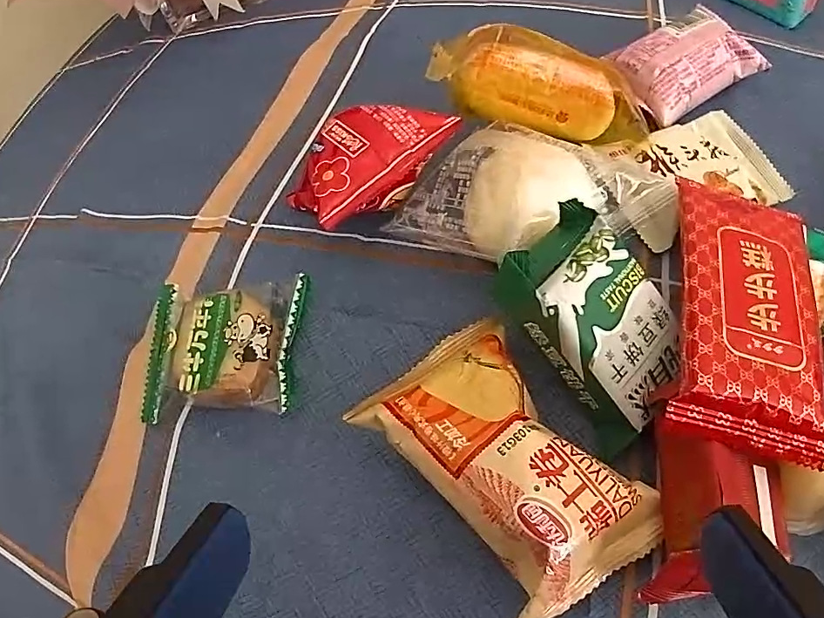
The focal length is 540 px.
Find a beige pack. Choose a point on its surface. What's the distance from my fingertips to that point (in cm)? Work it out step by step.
Where the fingertips would meet: at (470, 495), depth ≈ 13.1 cm
Beige pack: at (527, 481), depth ≈ 12.1 cm
Forward = object depth − fingertip depth = 12.1 − 13.1 = -1.0 cm
Right of the fingertips ≈ 1.3 cm
Down from the fingertips ≈ -0.6 cm
Total distance = √(forward² + right² + down²) = √((-1.0)² + 1.3² + (-0.6)²) = 1.7 cm
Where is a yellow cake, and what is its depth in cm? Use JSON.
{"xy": [536, 84], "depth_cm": 19.7}
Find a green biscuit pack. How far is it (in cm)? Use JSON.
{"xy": [584, 324], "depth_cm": 13.9}
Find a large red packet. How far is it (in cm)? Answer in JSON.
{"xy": [745, 333], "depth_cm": 13.4}
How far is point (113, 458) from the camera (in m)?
0.192
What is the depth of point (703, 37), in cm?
23.2
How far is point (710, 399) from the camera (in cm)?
12.4
